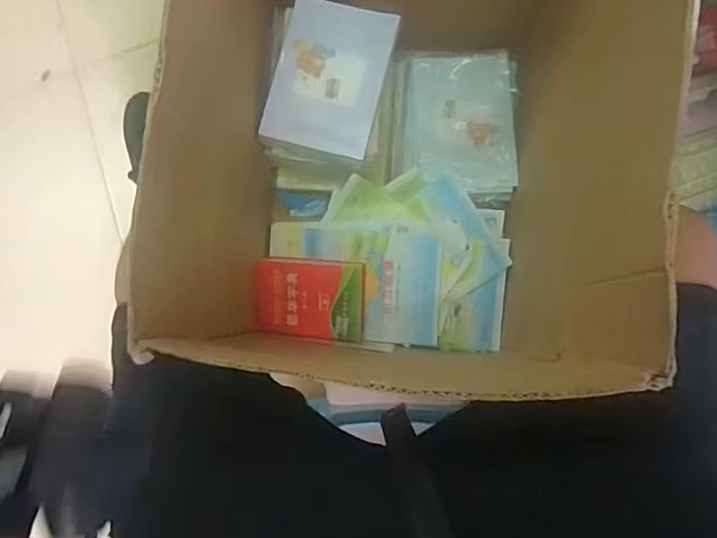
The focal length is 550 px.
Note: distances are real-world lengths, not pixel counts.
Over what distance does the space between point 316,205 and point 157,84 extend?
0.421 metres

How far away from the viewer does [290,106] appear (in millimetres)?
637

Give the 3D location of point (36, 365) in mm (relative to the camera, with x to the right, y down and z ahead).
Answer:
(-604, 181, 1007)

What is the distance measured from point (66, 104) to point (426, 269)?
0.796 metres

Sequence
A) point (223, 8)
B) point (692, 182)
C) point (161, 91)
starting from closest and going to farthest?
point (161, 91)
point (223, 8)
point (692, 182)

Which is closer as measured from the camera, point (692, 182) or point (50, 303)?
point (692, 182)

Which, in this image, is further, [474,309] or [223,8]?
[474,309]

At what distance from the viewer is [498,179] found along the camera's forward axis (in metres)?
0.723

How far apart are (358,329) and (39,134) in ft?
2.449

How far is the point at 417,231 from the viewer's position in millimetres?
715

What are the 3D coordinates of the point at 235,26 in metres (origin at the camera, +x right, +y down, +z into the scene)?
(-0.116, -0.227, 0.519)

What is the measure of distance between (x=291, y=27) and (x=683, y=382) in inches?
21.40

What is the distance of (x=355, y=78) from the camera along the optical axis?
2.132 ft

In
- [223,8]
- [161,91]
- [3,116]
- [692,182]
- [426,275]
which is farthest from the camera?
[3,116]

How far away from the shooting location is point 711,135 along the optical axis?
2.741ft

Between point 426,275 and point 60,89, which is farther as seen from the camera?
point 60,89

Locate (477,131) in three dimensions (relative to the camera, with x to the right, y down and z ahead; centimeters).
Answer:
(15.5, -17.9, 73.8)

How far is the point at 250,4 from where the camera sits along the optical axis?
1.848 feet

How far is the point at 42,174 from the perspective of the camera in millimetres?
1008

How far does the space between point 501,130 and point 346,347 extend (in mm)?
346

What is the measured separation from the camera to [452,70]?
0.727 metres

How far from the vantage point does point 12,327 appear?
0.972 metres

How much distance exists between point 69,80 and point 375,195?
72.8cm
